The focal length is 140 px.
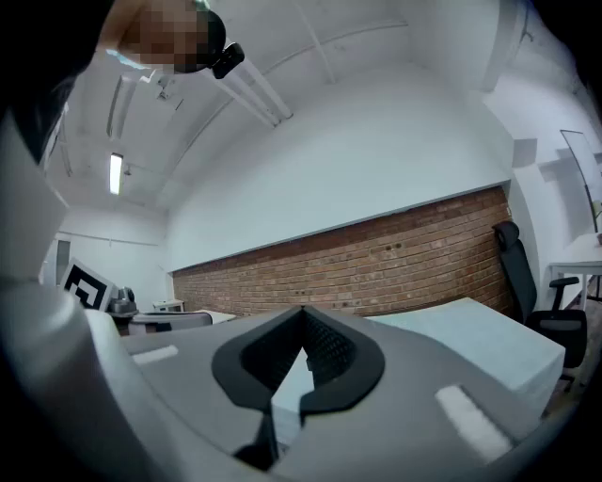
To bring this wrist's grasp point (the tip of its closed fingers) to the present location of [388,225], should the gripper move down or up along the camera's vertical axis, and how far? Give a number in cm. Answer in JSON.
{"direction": "up", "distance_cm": 13.1}

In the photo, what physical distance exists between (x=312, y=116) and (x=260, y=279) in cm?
172.3

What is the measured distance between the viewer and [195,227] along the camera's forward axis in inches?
75.94

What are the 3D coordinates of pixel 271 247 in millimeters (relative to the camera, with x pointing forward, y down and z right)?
(1345, 103, -314)

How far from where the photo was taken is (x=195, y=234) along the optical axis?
190.3 cm

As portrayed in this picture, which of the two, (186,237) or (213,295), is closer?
(213,295)

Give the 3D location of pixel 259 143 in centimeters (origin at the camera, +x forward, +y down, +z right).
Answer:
(145.2, -109.2, -52.6)

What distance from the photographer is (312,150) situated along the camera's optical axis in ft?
3.625

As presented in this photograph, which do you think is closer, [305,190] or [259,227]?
[305,190]

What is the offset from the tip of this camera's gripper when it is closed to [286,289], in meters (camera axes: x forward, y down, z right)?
(1.108, 0.420, -0.149)

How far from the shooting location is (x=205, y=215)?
5.893 feet

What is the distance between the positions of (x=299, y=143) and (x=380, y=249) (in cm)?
114.9

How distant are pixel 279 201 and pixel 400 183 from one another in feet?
3.036

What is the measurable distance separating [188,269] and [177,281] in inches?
33.28

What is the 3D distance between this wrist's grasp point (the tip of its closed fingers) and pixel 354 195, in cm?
94.3

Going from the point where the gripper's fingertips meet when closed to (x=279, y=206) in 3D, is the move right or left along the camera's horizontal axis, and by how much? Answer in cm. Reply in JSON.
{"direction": "left", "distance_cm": 19.8}

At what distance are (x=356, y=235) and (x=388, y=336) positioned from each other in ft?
3.324

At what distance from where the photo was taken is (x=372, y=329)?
0.226 feet

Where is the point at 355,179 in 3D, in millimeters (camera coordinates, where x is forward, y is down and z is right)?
(922, -401, 358)

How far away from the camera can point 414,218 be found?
2.739ft

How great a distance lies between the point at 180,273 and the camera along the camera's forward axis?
2415 millimetres

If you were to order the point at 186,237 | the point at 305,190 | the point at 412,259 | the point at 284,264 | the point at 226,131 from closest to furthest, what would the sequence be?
the point at 412,259
the point at 305,190
the point at 284,264
the point at 226,131
the point at 186,237

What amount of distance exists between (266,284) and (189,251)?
1.657m

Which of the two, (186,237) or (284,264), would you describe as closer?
(284,264)

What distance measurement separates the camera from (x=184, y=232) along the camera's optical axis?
2.137 meters

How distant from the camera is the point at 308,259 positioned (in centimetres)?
115.6

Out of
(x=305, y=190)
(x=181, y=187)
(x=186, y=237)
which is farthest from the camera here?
(x=181, y=187)
